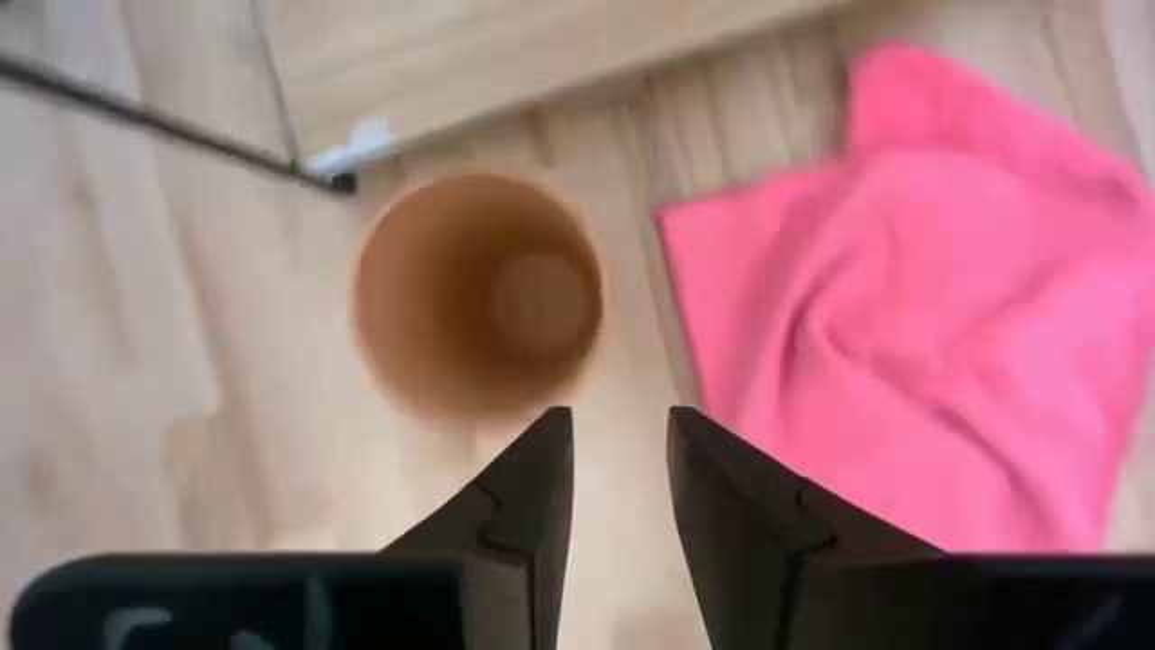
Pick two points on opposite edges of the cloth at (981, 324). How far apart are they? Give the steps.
Physical size: about 21.6 cm
Endpoints: (733, 188), (1137, 411)
Size in pixels = sqrt((1137 - 733)^2 + (411 - 188)^2) = 461 px
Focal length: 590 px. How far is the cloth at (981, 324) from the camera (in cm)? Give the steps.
Distance = focal length * physical size / size in pixels = 590 * 21.6 / 461 = 27.6 cm
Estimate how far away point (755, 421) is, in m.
0.282
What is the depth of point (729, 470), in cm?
7.8
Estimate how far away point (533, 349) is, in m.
0.311
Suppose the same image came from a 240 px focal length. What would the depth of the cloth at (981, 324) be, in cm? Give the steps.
Distance = focal length * physical size / size in pixels = 240 * 21.6 / 461 = 11.2 cm
